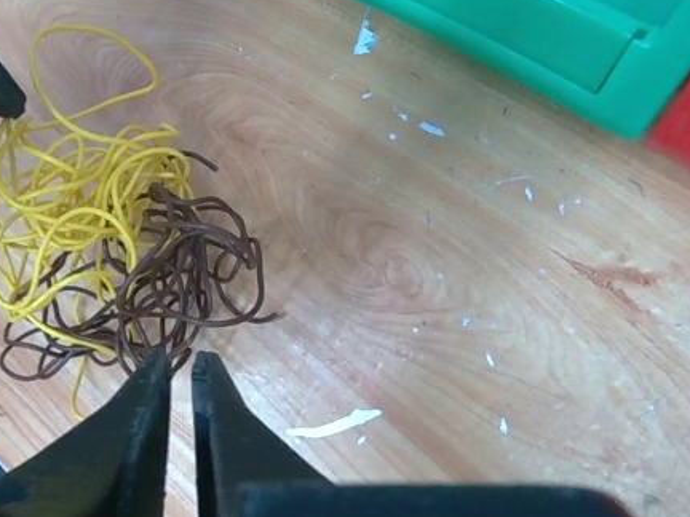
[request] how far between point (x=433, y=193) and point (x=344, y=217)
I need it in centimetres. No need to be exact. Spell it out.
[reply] three centimetres
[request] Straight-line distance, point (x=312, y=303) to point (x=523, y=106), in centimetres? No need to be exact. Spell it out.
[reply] ten centimetres
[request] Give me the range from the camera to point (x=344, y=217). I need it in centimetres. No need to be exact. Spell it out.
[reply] twenty-five centimetres
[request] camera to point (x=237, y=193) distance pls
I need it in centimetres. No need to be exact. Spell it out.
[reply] twenty-six centimetres
